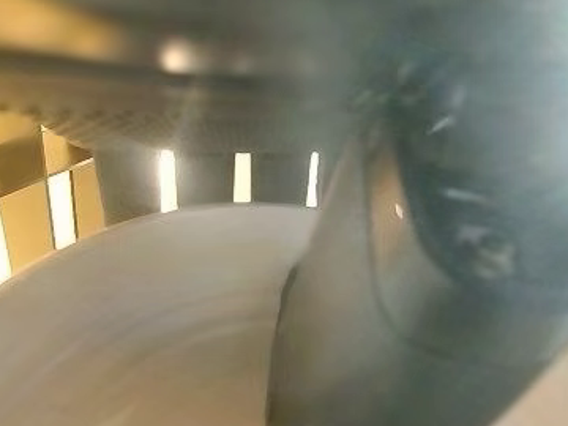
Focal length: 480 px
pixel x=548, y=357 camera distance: 6 centimeters.
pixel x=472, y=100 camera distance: 7 centimeters.
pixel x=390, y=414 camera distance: 6 centimeters.
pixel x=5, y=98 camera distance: 7 centimeters.
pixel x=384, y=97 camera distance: 6 centimeters.
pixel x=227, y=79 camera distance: 6 centimeters.
